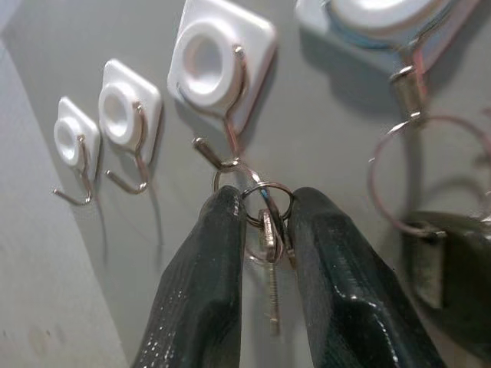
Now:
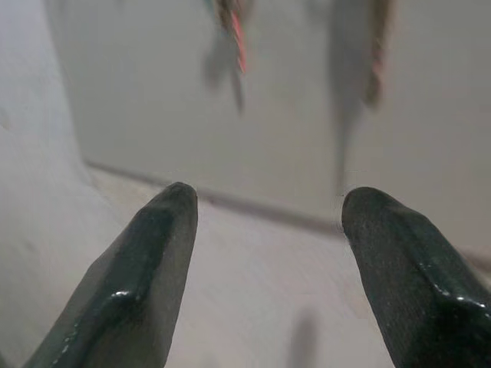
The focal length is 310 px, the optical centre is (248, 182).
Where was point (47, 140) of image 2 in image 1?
[102, 358]
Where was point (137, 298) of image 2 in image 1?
on the gripper
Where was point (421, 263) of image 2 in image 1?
on the gripper
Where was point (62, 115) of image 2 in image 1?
[113, 343]
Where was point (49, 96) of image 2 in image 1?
[100, 323]
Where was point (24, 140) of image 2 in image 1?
[80, 350]
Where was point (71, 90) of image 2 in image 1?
[119, 326]
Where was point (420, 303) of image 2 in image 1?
on the gripper
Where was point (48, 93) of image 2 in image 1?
[99, 321]
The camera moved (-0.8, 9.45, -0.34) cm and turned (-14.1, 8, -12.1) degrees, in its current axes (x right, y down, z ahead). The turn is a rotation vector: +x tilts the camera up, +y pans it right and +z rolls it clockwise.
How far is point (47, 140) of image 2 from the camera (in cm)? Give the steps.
In image 1: (102, 358)
Lens distortion: small
Corrected for the turn = (102, 358) rotated by (14.1, -8, 12.1) degrees = (35, 241)
Disparity in y = 241 - 140 = 101 px
Pixels from centre = 241 - 182 = 59 px
Depth = (focal length * move down - pixels from centre * move ahead) / disparity = (310 * 9.45 - 59 * (-0.34)) / 101 = (2929.5 - (-20.06)) / 101 = 2949.56 / 101 = 29.2 cm
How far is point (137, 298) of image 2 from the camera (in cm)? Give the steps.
In image 1: it moves with the camera, so can't triangulate
Depth by eye ~ 5.5 cm
